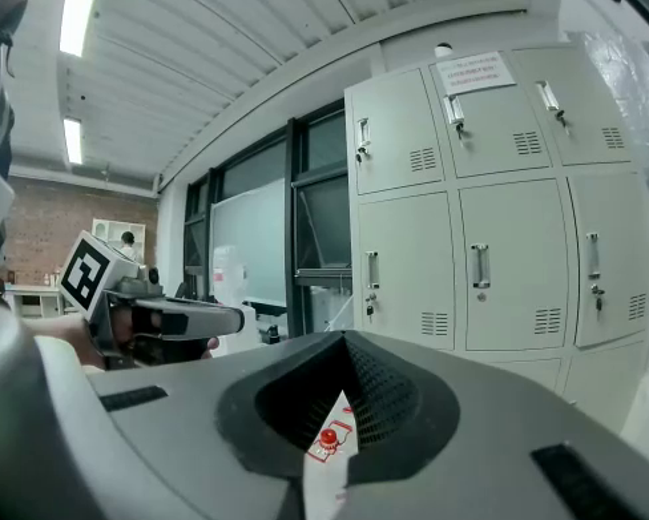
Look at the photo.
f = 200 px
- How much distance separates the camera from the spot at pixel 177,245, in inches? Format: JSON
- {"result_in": 125.0}
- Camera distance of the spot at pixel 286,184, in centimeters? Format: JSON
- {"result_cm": 172.1}
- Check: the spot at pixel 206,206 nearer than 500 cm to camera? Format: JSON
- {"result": true}
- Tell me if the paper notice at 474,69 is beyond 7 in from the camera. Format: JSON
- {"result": true}
